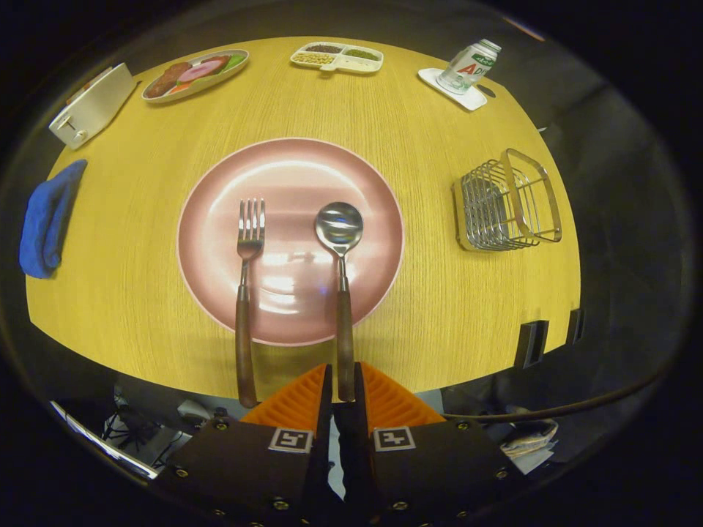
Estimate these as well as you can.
1. Camera-wise, the round wooden table at pixel (458, 315) or the spoon at pixel (339, 228), which is closer?
It looks like the spoon is nearer.
2. Give me the direct distance from the fork at pixel (249, 241) to the point at (225, 187).
Approximately 6.8 cm.
3. Which has more distance from the camera: the point at (492, 368) or the pink plate at pixel (303, 172)?
The point at (492, 368), by depth.
4. How far does the camera sit from the point at (231, 240)?
19.3 cm from the camera.
5. Is the fork at pixel (249, 241) nearer the camera than the point at (406, 365), or is it the reverse?
The fork at pixel (249, 241) is in front.
6. Is the distance from the camera to the point at (340, 318) smaller than the distance from the camera to the point at (386, 220)? Reply YES or NO.
YES
7. From this vantage point, how far off is the point at (265, 434)?
Looks like 6.0 cm.
8. How far is the point at (406, 365) away from the spoon at pixel (339, 228)?
approx 17.3 cm
